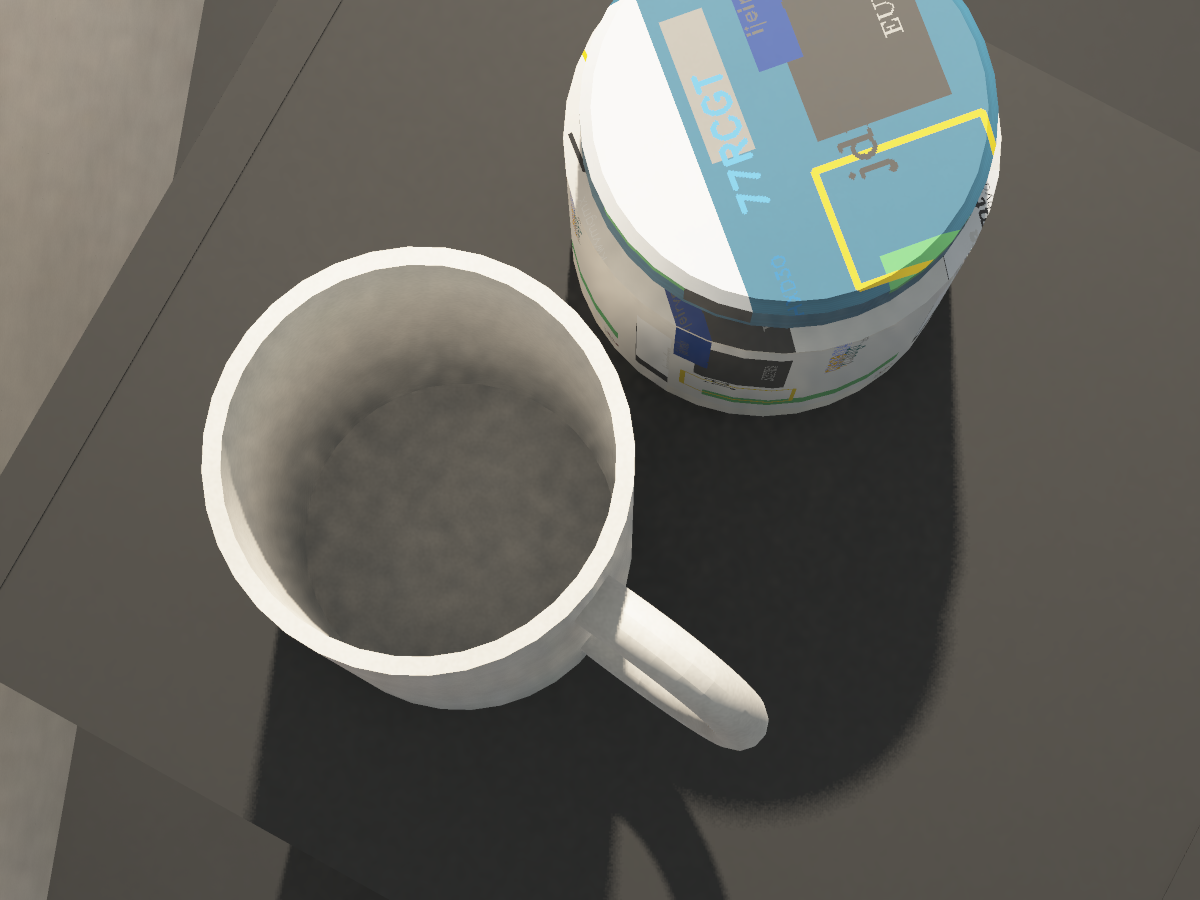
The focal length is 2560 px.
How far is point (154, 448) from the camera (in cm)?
52.3
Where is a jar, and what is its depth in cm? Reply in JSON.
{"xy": [776, 188], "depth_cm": 43.3}
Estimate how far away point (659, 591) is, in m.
0.518
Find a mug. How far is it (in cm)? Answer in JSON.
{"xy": [446, 491], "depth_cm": 51.7}
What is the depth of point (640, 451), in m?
0.522
